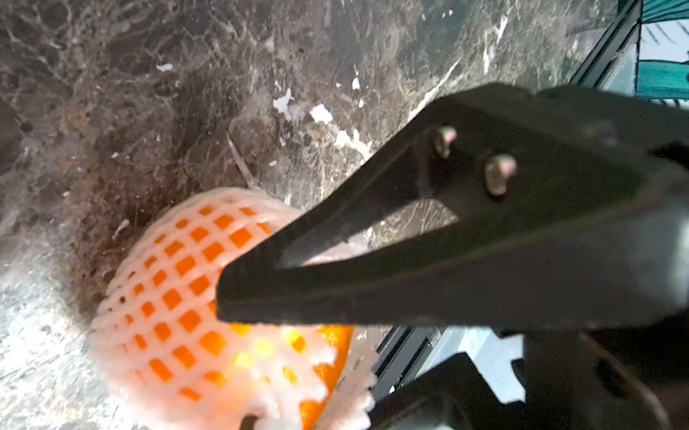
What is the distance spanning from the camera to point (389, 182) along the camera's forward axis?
0.105 metres

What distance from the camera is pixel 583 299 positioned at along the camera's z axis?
68 mm

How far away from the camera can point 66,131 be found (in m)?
0.112

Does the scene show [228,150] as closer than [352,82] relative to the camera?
Yes

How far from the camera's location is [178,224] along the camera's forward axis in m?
0.124

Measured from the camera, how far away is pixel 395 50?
0.753ft

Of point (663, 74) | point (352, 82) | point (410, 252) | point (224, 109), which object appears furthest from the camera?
point (663, 74)

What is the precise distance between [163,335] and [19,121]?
75 millimetres

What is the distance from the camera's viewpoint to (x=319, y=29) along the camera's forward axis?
0.185 meters

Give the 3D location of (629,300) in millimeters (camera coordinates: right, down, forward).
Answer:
(40, 12, 67)

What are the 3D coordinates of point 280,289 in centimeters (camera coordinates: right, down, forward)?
(-1.5, 1.6, 8.7)

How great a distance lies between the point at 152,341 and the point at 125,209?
5.2cm

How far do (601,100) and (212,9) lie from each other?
0.124 meters

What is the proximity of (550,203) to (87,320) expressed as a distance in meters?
0.143

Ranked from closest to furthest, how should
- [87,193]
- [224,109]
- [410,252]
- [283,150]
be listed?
1. [410,252]
2. [87,193]
3. [224,109]
4. [283,150]

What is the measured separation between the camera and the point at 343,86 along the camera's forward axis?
20.4 centimetres

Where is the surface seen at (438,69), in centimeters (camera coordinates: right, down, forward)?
(5.6, -8.6, 26.5)

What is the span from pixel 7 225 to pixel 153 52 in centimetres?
7.2

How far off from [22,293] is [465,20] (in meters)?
0.284

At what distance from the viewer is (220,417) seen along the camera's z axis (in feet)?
0.308

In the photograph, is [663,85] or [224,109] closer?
[224,109]

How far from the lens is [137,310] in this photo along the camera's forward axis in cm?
11.0

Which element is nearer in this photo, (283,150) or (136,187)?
(136,187)
